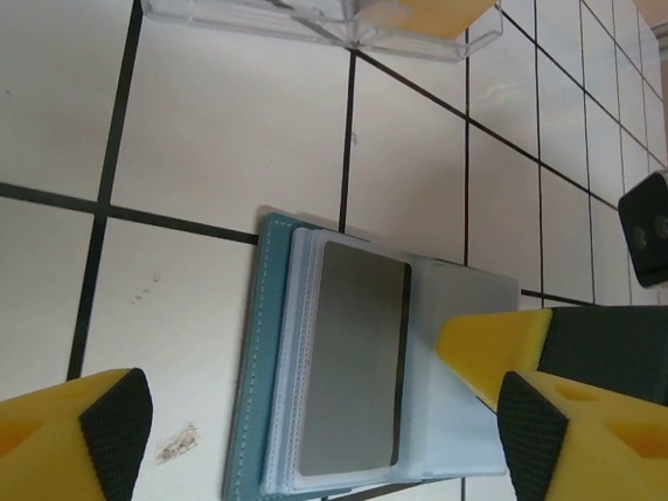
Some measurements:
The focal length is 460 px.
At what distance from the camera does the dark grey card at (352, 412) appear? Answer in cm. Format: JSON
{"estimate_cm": 18.1}
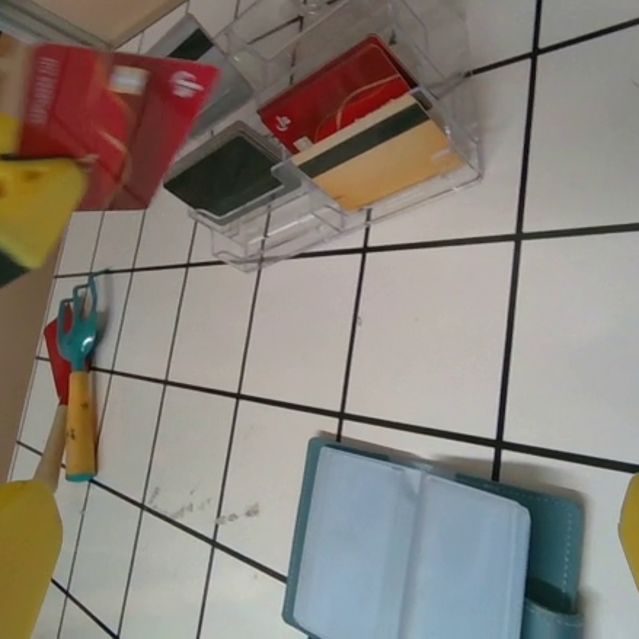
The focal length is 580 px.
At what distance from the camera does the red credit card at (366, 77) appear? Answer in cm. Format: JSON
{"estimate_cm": 28.8}
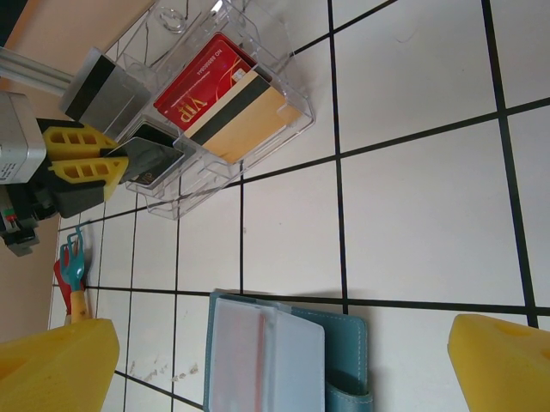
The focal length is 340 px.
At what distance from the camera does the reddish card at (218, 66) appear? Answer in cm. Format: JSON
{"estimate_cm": 24.0}
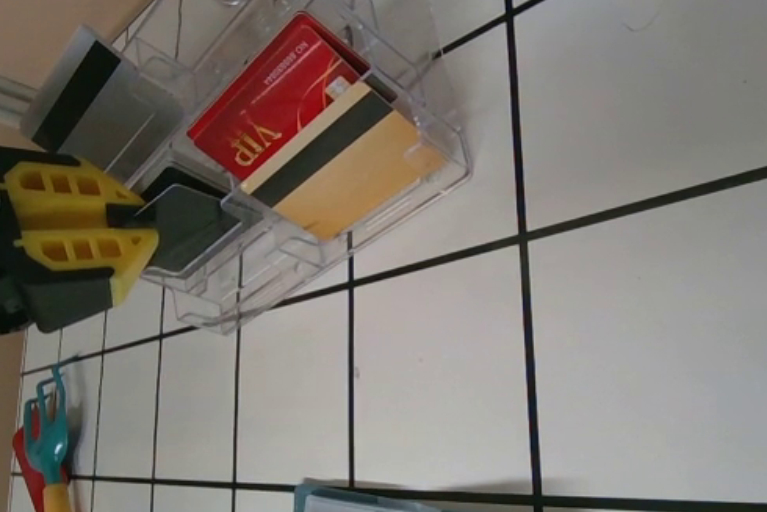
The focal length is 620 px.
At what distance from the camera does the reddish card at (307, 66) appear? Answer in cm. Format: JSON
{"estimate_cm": 24.5}
